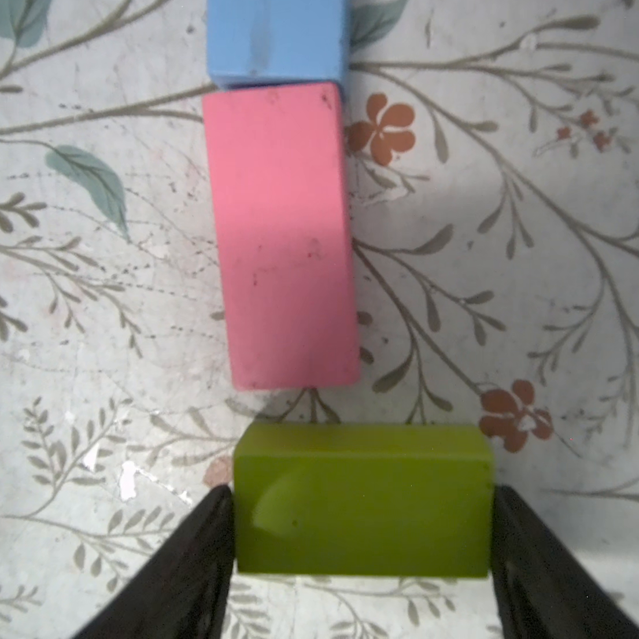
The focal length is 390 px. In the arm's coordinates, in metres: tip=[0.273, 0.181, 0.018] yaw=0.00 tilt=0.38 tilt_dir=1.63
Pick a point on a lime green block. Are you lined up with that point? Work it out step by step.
Lime green block: pixel (364, 498)
Where the gripper would land: (368, 507)
Error right in the image ≈ -0.001 m
Error up in the image ≈ 0.006 m
Image right, in the arm's axes = (cos(yaw), sin(yaw)) = (cos(0.00), sin(0.00)) = (1.000, 0.000)
Image up, in the arm's axes = (-sin(yaw), cos(yaw)) = (0.000, 1.000)
Move = error right × image right + error up × image up = -0.001 × (1.000, 0.000) + 0.006 × (0.000, 1.000) = (-0.001, 0.006) m
Target = tip + move = (0.273, 0.181) + (-0.001, 0.006) = (0.272, 0.187) m
Length of the move = √((-0.001)² + 0.006²) = 0.006 m
Lined up (within 0.02 m)? 0.006 < 0.02, so yes
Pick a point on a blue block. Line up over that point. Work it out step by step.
Blue block: pixel (275, 10)
Where the gripper would land: (368, 507)
Error right in the image ≈ -0.019 m
Error up in the image ≈ 0.103 m
Image right, in the arm's axes = (cos(yaw), sin(yaw)) = (cos(0.00), sin(0.00)) = (1.000, 0.000)
Image up, in the arm's axes = (-sin(yaw), cos(yaw)) = (0.000, 1.000)
Move = error right × image right + error up × image up = -0.019 × (1.000, 0.000) + 0.103 × (0.000, 1.000) = (-0.019, 0.103) m
Target = tip + move = (0.273, 0.181) + (-0.019, 0.103) = (0.254, 0.284) m
Length of the move = √((-0.019)² + 0.103²) = 0.105 m
Lined up before moving (within 0.02 m)? 0.105 ≥ 0.02, so no
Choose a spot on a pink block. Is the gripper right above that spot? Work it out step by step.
Pink block: pixel (285, 233)
Where the gripper would land: (368, 507)
Error right in the image ≈ -0.018 m
Error up in the image ≈ 0.062 m
Image right, in the arm's axes = (cos(yaw), sin(yaw)) = (cos(0.00), sin(0.00)) = (1.000, 0.000)
Image up, in the arm's axes = (-sin(yaw), cos(yaw)) = (0.000, 1.000)
Move = error right × image right + error up × image up = -0.018 × (1.000, 0.000) + 0.062 × (0.000, 1.000) = (-0.018, 0.062) m
Target = tip + move = (0.273, 0.181) + (-0.018, 0.062) = (0.255, 0.243) m
Length of the move = √((-0.018)² + 0.062²) = 0.065 m
Lined up (within 0.02 m)? 0.065 ≥ 0.02, so no
